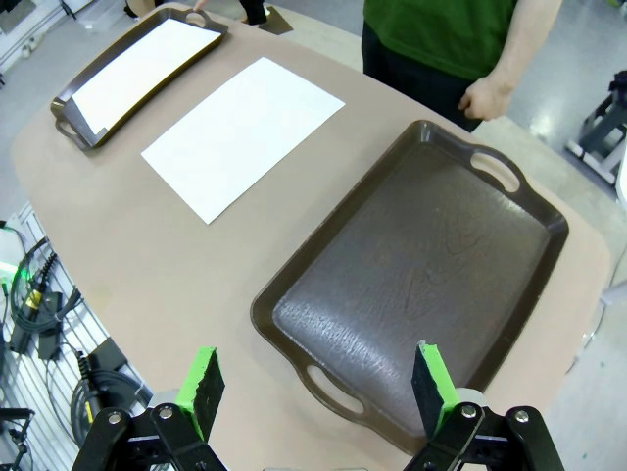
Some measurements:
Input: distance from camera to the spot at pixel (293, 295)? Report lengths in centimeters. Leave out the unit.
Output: 45.7
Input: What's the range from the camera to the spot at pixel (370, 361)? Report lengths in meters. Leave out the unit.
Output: 0.405
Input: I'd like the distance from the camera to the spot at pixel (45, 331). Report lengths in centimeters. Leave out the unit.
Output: 57.9
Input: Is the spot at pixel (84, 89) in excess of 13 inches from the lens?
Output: yes
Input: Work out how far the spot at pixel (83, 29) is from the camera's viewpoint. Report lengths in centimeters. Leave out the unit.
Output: 224.3
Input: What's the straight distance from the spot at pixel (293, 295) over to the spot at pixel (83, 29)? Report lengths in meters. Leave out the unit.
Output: 3.263
